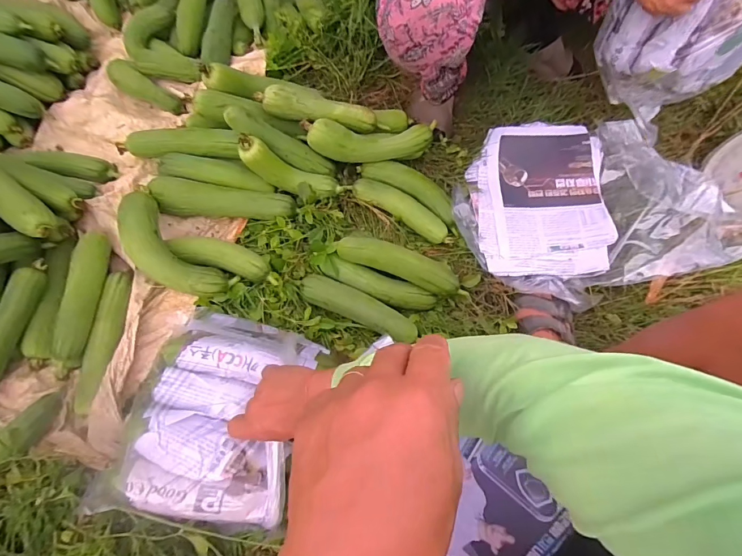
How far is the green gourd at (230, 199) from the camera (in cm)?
75.1
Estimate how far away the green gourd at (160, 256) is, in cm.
69.0
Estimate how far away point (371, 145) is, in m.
0.751
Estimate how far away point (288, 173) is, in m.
0.727
